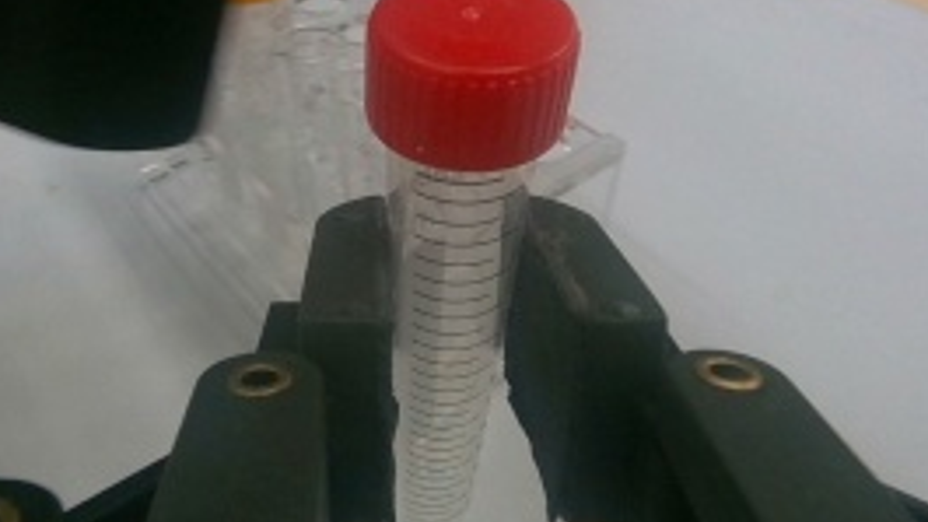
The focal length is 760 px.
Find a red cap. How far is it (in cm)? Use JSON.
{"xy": [474, 36], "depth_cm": 6.5}
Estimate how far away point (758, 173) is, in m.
0.293
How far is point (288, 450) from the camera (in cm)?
6.2
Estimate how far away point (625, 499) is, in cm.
8.1
